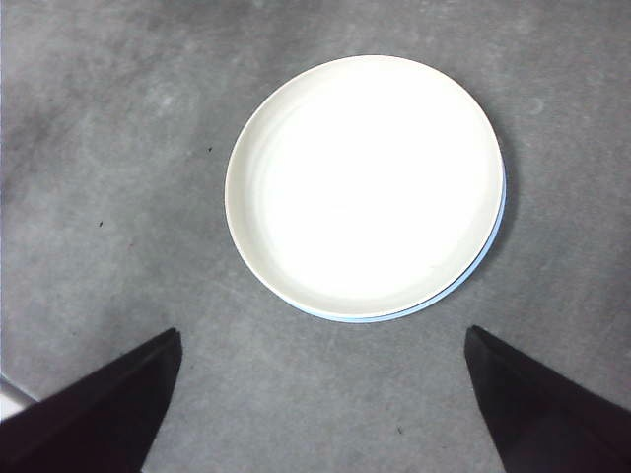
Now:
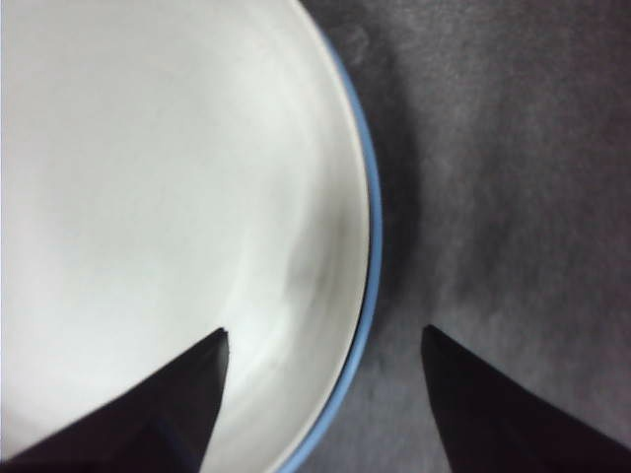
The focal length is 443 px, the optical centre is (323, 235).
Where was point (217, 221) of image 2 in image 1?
[415, 201]
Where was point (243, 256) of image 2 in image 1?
[424, 218]
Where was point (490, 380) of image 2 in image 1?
on the gripper
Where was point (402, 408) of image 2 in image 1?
[491, 301]
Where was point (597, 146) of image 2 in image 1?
[603, 204]
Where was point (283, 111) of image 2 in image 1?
[459, 161]
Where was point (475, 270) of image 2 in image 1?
[538, 246]
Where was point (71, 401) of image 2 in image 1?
[314, 270]
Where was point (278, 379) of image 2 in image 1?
[433, 273]
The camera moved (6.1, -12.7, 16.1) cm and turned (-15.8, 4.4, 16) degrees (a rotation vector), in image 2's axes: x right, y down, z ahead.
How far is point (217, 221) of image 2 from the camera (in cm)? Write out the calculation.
Match in image 1: (415, 201)
Lens distortion: small
Without the rotation = (415, 201) rotated by (15.8, -4.4, -16) degrees = (354, 54)
Shift in y = 54 - 221 = -167 px
Pixels from centre = 54 - 235 = -181 px
Depth = (focal length * move down - pixels from centre * move ahead) / shift = (443 * (-12.7) - (-181) * 16.1) / (-167) = (-5626.1 - (-2914.1)) / (-167) = -2712 / (-167) = 16.2 cm
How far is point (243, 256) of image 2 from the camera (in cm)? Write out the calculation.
Match in image 1: (424, 218)
Lens distortion: small
Without the rotation = (424, 218) rotated by (15.8, -4.4, -16) degrees = (367, 69)
Shift in y = 69 - 256 = -187 px
Pixels from centre = 69 - 235 = -166 px
Depth = (focal length * move down - pixels from centre * move ahead) / shift = (443 * (-12.7) - (-166) * 16.1) / (-187) = (-5626.1 - (-2672.6)) / (-187) = -2953.5 / (-187) = 15.8 cm
